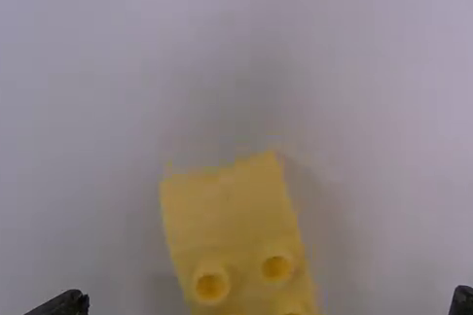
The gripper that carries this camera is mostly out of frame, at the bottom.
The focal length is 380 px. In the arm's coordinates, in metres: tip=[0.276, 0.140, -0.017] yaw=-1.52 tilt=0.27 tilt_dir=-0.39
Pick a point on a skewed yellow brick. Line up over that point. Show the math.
Skewed yellow brick: pixel (238, 235)
Where the gripper would land: (269, 310)
Offset right in the picture ≈ -0.007 m
Offset up in the picture ≈ 0.021 m
Picture right, in the arm's axes = (cos(yaw), sin(yaw)) = (cos(-1.52), sin(-1.52)) = (0.051, -0.999)
Picture up, in the arm's axes = (-sin(yaw), cos(yaw)) = (0.999, 0.051)
Move = offset right × picture right + offset up × picture up = -0.007 × (0.051, -0.999) + 0.021 × (0.999, 0.051) = (0.021, 0.008) m
Target = tip + move = (0.276, 0.140) + (0.021, 0.008) = (0.297, 0.148) m
Length of the move = √(0.021² + 0.008²) = 0.022 m
Lined up before moving (within 0.02 m)? 0.022 ≥ 0.02, so no
